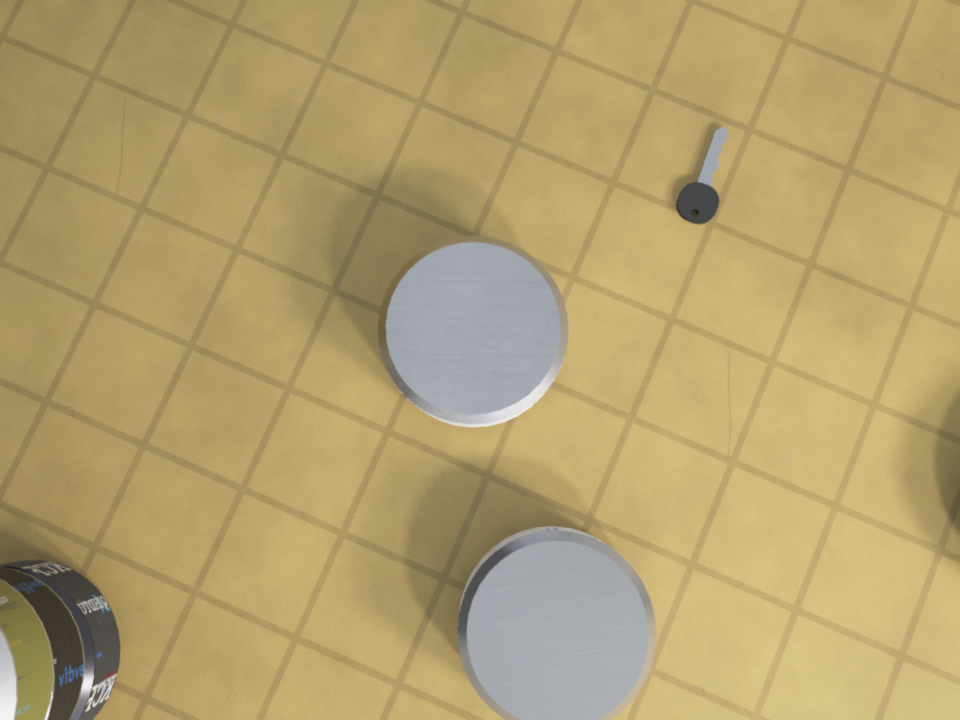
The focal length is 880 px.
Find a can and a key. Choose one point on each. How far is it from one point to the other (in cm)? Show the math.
Can: at (556, 627), depth: about 37.2 cm
Key: at (702, 188), depth: about 42.7 cm
Difference across the image: about 21.0 cm
Depth difference = 42.7 - 37.2 = 5.5 cm
Straight-line distance = sqrt(difference across the image^2 + depth difference^2) = sqrt(21.0^2 + 5.5^2) = 21.7 cm
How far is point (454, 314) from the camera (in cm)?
38.8
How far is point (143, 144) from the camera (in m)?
0.435
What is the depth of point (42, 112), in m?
0.437
